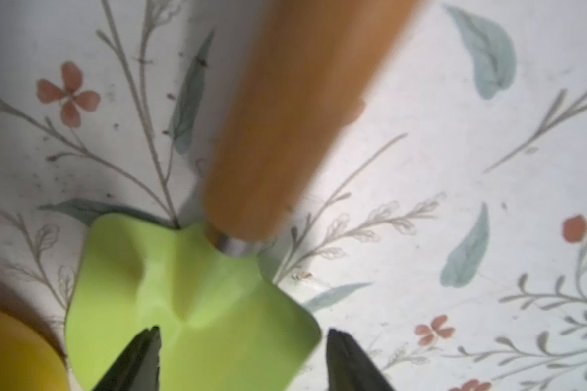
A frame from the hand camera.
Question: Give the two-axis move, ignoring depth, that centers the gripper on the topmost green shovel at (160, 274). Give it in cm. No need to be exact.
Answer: left by 3 centimetres; up by 2 centimetres

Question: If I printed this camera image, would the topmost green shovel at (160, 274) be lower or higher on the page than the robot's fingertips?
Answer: higher

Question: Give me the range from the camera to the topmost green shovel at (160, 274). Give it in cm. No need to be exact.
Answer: 10 centimetres

